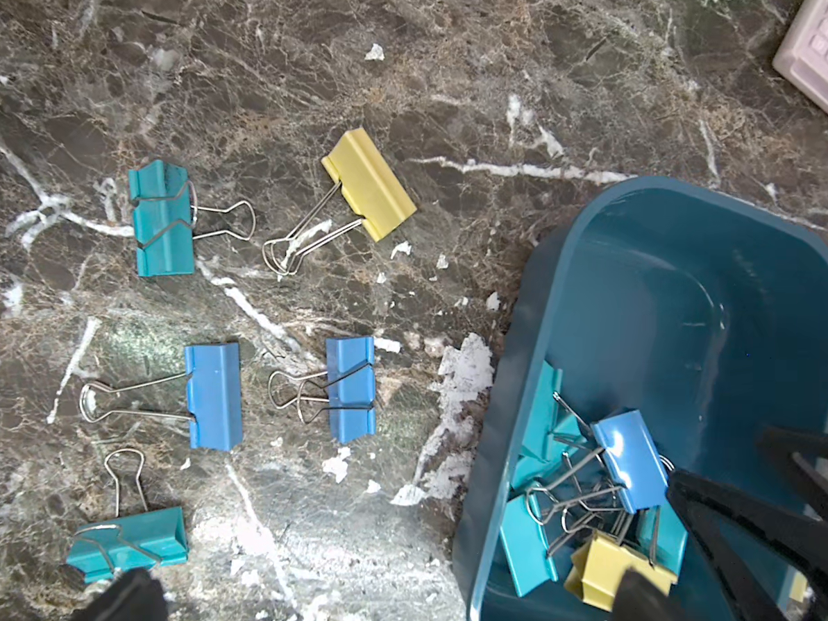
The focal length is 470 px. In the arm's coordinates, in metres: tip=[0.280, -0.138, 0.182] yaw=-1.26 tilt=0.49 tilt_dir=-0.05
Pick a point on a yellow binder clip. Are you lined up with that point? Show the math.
Yellow binder clip: pixel (377, 197)
Spot straight below the gripper: (327, 427)
Error right in the image ≈ 0.025 m
Error up in the image ≈ 0.114 m
Image right, in the arm's axes = (cos(yaw), sin(yaw)) = (cos(-1.26), sin(-1.26)) = (0.306, -0.952)
Image up, in the arm's axes = (-sin(yaw), cos(yaw)) = (0.952, 0.306)
Move = error right × image right + error up × image up = 0.025 × (0.306, -0.952) + 0.114 × (0.952, 0.306) = (0.116, 0.011) m
Goal = tip + move = (0.280, -0.138) + (0.116, 0.011) = (0.396, -0.127) m
Distance to move = √(0.116² + 0.011²) = 0.117 m
Lined up (within 0.02 m)? 0.117 ≥ 0.02, so no
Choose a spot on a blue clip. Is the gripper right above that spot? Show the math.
Blue clip: pixel (636, 468)
Spot straight below the gripper: (327, 427)
Error right in the image ≈ 0.171 m
Error up in the image ≈ -0.024 m
Image right, in the arm's axes = (cos(yaw), sin(yaw)) = (cos(-1.26), sin(-1.26)) = (0.306, -0.952)
Image up, in the arm's axes = (-sin(yaw), cos(yaw)) = (0.952, 0.306)
Move = error right × image right + error up × image up = 0.171 × (0.306, -0.952) + (-0.024) × (0.952, 0.306) = (0.029, -0.170) m
Goal = tip + move = (0.280, -0.138) + (0.029, -0.170) = (0.309, -0.308) m
Distance to move = √(0.029² + (-0.170)²) = 0.172 m
Lined up (within 0.02 m)? 0.172 ≥ 0.02, so no
